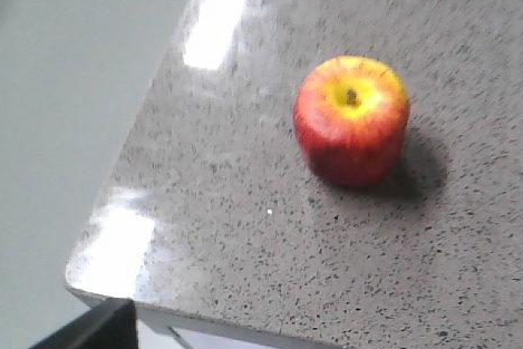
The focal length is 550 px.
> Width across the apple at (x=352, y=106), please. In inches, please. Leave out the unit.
2.5
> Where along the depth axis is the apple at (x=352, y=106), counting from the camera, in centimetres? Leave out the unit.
30.4
